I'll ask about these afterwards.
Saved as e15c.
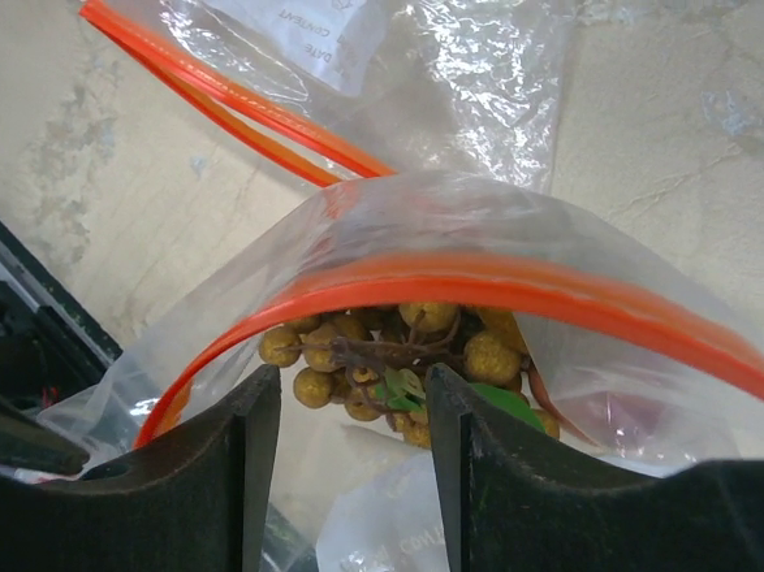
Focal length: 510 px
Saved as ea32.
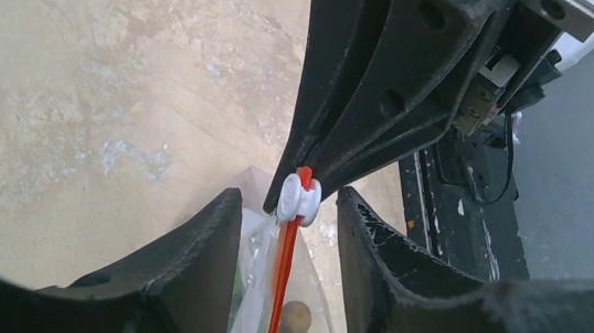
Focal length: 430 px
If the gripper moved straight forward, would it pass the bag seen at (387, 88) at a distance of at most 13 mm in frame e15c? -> No.
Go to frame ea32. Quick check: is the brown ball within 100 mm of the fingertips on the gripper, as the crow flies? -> No.
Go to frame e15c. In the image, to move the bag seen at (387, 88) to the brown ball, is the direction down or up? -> Down.
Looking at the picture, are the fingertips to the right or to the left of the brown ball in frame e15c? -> Left.
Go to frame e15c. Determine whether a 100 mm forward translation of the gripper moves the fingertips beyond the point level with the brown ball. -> Yes.
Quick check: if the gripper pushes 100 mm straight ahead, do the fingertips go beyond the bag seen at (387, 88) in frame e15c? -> No.
